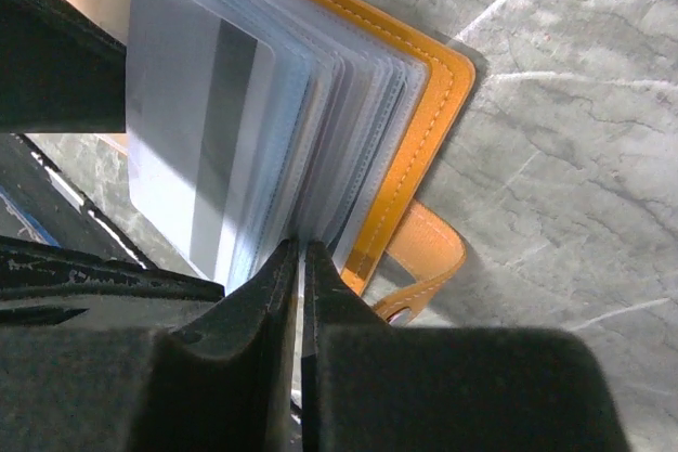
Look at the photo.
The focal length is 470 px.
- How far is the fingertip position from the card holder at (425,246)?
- 3.9 centimetres
